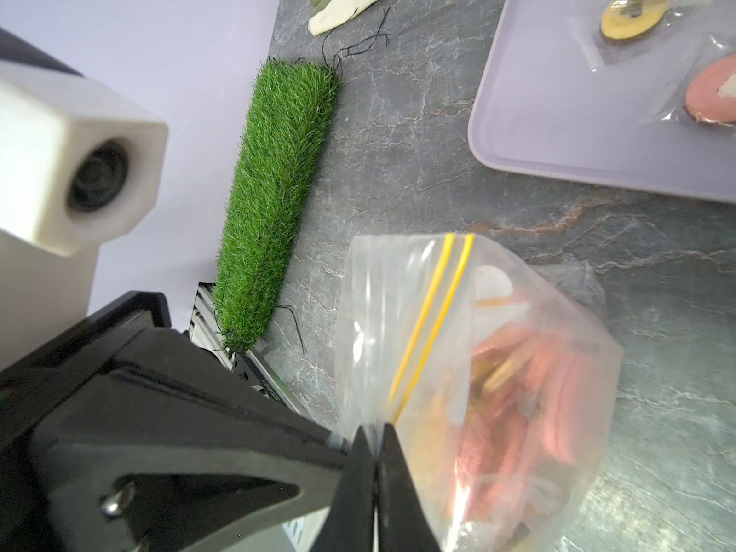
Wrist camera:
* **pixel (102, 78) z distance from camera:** 423mm
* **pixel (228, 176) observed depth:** 566mm
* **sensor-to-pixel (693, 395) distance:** 159mm
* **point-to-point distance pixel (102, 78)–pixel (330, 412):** 515mm
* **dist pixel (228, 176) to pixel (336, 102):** 294mm
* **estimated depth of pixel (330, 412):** 343mm
